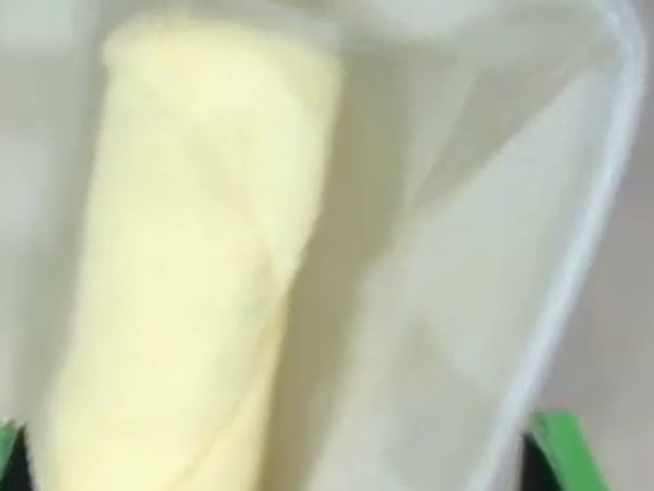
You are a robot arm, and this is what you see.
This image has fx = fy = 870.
**Question:** From where this photo was taken, how far away is the roll at pixel x=180, y=326? (in millimetres) No need to be exact.
**Answer:** 270

**Question:** Measure the straight-line distance from the roll at pixel x=180, y=326 to the surface at x=571, y=3. (in millimetres) No need to be exact.
**Answer:** 152

**Question:** Are the camera and the surface at x=643, y=140 more than 600 millimetres apart?
**Answer:** no

**Question:** Is the surface at x=214, y=444 less than 600 millimetres out from the lens?
**Answer:** yes

**Question:** is the camera less than 100 millimetres away from the surface at x=111, y=401
**Answer:** no

**Question:** Is the surface at x=530, y=144 or is the surface at x=360, y=123 the farther one from the camera?
**Answer:** surface at x=360, y=123

**Question:** Is the surface at x=554, y=199 in excess of 90 millimetres from the lens?
**Answer:** yes

